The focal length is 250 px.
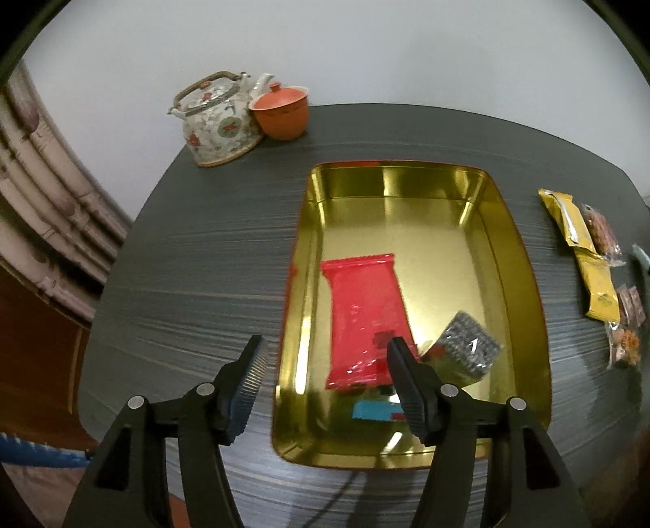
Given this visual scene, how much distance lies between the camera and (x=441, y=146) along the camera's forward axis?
297mm

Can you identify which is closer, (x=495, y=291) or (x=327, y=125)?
(x=495, y=291)

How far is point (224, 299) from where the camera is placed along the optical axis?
22.1 centimetres

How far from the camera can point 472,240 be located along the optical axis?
0.213 m

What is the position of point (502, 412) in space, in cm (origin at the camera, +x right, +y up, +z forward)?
(6.2, -4.8, 6.1)

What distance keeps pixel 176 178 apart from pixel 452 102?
1.711ft

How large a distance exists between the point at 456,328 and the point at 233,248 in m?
0.220

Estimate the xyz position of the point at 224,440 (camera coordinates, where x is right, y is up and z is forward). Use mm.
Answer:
(-33, -54, 63)

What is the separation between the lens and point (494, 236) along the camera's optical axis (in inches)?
7.81

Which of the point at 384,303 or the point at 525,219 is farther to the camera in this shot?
the point at 525,219

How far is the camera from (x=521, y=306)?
15.3 cm

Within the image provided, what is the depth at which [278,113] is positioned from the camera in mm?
285

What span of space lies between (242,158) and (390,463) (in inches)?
15.89

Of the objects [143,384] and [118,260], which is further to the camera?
[118,260]

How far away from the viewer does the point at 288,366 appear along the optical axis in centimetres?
15.2

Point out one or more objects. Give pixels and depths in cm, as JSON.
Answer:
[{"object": "red packet", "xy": [366, 309], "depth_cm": 17.4}, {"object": "orange lidded cup", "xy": [282, 112], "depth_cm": 28.5}, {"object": "grey patterned packet", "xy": [467, 345], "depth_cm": 11.4}, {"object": "patterned teapot", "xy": [219, 118], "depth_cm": 28.1}, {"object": "gold tin", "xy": [524, 260], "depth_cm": 14.7}]

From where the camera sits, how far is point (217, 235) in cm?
26.4

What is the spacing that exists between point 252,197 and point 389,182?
6.41 inches
